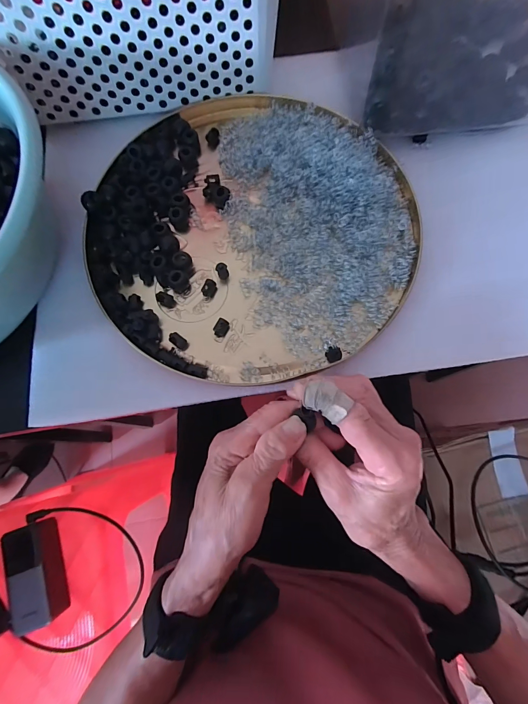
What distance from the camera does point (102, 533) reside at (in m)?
0.512

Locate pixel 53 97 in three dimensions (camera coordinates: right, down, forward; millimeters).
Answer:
(-202, -244, 314)

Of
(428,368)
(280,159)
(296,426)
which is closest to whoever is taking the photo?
(296,426)

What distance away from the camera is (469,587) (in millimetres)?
229

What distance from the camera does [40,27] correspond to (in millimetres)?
262

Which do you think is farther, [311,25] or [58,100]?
[311,25]

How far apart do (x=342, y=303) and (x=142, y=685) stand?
315 millimetres

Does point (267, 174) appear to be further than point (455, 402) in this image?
No

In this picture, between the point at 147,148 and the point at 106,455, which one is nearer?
the point at 147,148

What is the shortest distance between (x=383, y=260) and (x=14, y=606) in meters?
0.610

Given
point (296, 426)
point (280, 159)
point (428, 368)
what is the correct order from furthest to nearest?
1. point (280, 159)
2. point (428, 368)
3. point (296, 426)

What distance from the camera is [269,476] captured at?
20.8cm

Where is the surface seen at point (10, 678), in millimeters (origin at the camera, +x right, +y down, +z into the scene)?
(-343, 441, 443)

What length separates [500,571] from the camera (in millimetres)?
434

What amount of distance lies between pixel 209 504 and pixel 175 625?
3.56 inches

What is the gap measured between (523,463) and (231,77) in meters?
0.653

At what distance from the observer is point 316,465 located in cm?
22.2

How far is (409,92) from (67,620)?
2.427ft

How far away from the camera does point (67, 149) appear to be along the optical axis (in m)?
0.351

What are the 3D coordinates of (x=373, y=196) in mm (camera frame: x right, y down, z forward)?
(96, -137, 288)

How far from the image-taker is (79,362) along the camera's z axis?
316mm

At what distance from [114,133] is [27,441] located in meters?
0.847

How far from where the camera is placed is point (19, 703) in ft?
1.424
